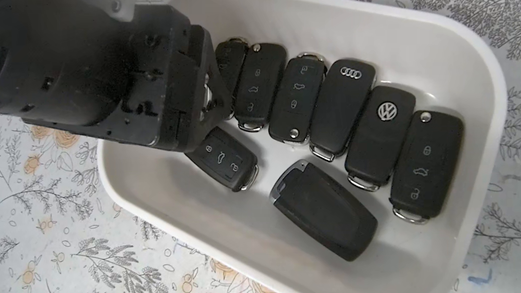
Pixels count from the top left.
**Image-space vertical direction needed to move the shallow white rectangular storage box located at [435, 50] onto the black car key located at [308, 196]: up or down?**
Down.

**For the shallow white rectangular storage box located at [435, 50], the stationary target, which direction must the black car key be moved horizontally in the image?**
Right.

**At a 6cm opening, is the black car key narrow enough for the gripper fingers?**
Yes.

